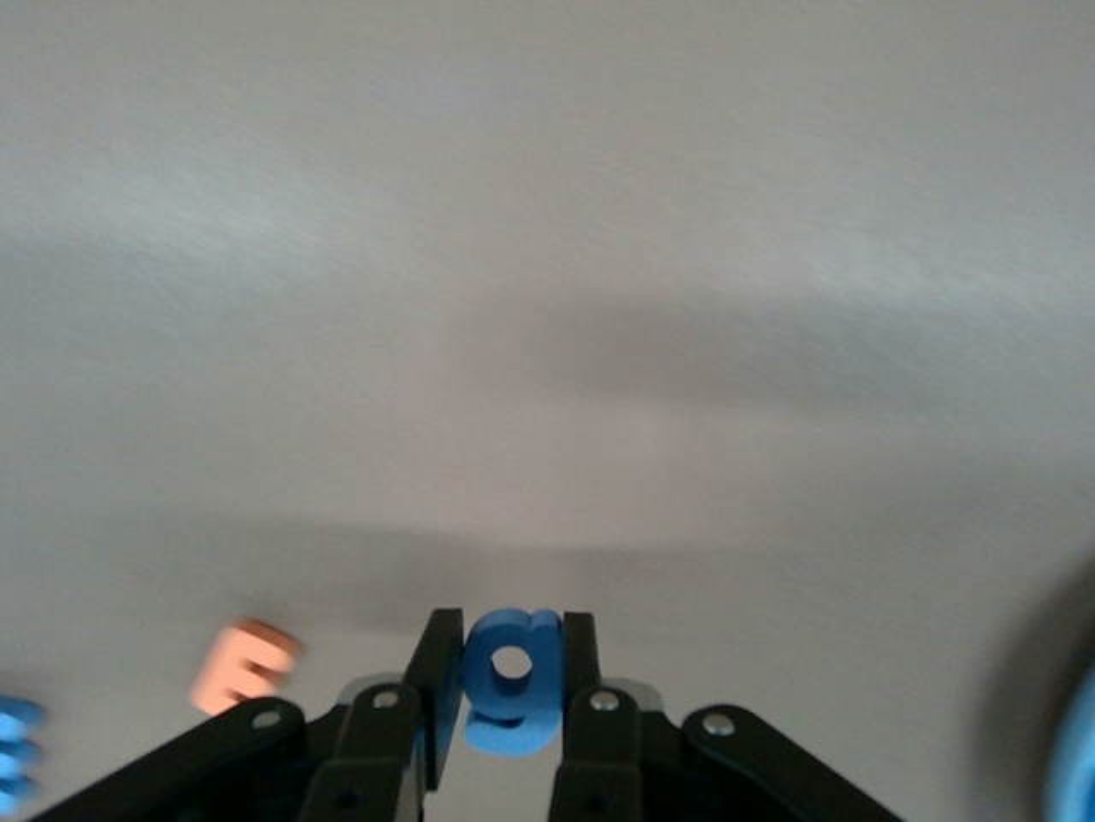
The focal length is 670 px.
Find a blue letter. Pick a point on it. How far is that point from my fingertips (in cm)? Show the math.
Where the fingertips would meet: at (511, 669), depth ≈ 16.4 cm
Blue letter: at (515, 682), depth ≈ 15.1 cm
Forward = object depth − fingertip depth = 15.1 − 16.4 = -1.3 cm
Right of the fingertips ≈ 0.2 cm
Down from the fingertips ≈ -0.2 cm
Straight-line distance = √(forward² + right² + down²) = √((-1.3)² + 0.2² + (-0.2)²) = 1.3 cm
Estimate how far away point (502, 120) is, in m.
0.189
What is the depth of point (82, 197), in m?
0.189
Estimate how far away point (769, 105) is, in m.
0.190
